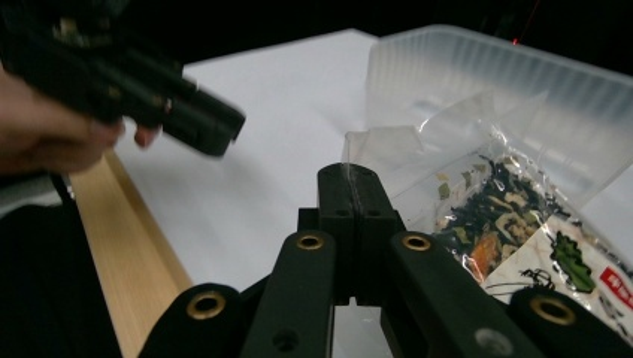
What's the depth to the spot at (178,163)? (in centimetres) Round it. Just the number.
29
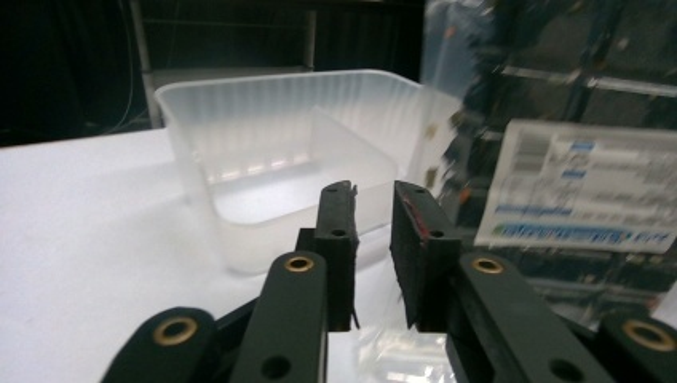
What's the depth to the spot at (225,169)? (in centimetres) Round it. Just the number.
32
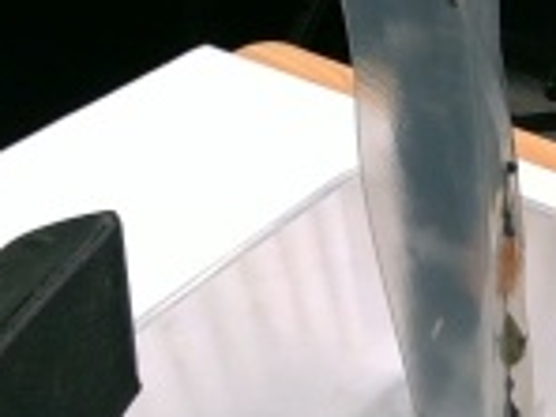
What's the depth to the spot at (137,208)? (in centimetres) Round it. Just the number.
42
